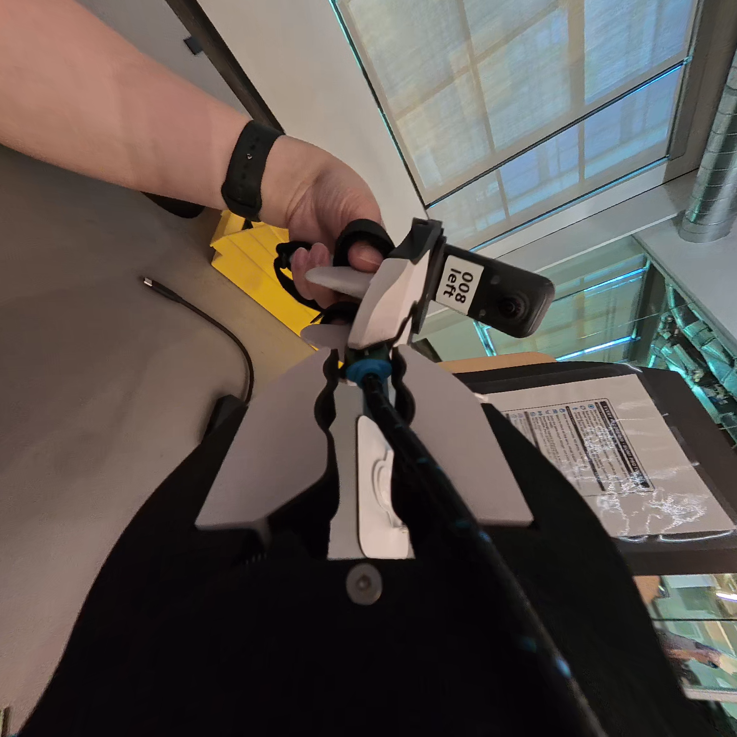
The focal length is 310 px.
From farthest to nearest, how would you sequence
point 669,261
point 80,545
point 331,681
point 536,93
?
point 669,261
point 536,93
point 80,545
point 331,681

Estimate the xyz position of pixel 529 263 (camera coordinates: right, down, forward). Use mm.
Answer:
(1677, -1087, 3212)

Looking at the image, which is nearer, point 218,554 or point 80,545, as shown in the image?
point 218,554

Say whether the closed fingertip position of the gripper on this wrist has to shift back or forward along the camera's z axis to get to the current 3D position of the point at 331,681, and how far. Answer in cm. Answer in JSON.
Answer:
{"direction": "back", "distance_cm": 10.4}

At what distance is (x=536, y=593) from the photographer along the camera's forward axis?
0.163 ft

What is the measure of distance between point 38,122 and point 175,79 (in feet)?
0.285

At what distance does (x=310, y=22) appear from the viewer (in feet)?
6.452

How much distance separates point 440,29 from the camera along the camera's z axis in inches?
81.03

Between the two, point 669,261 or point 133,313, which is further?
point 669,261

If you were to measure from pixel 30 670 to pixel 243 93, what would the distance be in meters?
2.916

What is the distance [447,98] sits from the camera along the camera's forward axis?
2.353 meters

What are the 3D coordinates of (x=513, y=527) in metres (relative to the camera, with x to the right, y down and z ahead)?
(0.029, 0.032, 0.063)

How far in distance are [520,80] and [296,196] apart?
3.114m

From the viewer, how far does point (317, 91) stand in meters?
2.239

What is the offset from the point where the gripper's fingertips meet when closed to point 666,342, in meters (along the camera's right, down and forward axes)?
(3.529, -0.300, 3.514)

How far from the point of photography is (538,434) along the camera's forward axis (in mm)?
441

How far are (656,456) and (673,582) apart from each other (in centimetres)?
620.0

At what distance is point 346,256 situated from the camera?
0.179m

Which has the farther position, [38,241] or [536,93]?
[536,93]

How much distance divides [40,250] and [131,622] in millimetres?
300

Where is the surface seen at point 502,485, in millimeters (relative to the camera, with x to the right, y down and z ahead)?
(31, 27, 71)

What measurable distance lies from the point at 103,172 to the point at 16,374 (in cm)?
14.9

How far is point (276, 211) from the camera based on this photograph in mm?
233

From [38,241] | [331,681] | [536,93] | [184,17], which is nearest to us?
[331,681]

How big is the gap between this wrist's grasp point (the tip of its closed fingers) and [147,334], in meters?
0.237

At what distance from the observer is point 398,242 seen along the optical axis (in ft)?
10.659

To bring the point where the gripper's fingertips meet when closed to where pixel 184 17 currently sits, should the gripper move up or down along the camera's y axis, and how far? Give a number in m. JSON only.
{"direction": "up", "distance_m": 2.071}
